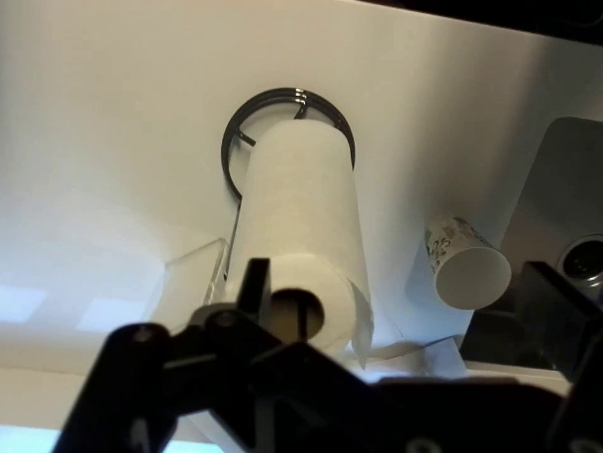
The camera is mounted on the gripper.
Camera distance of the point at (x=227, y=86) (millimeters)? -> 538
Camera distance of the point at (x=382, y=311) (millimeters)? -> 690
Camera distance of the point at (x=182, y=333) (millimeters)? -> 119
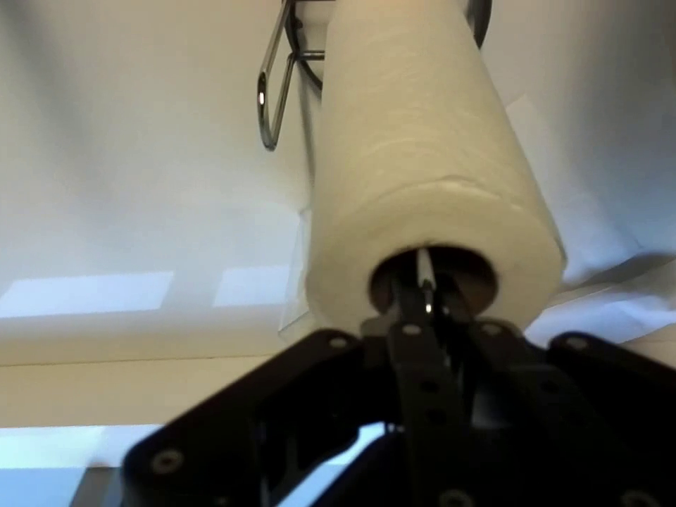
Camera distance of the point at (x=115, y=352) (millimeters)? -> 714
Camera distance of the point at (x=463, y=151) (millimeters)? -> 156
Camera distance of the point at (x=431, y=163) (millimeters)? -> 150
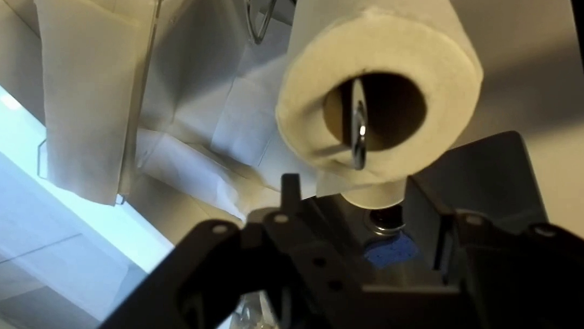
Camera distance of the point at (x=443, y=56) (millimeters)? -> 156
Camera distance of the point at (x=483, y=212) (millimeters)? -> 659
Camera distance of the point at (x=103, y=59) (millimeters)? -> 331
